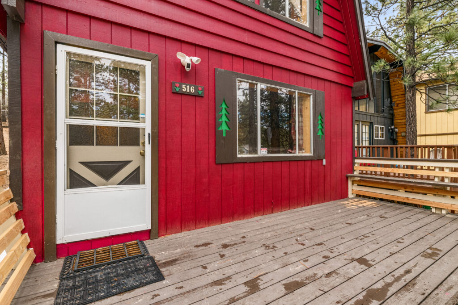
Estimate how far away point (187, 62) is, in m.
2.342
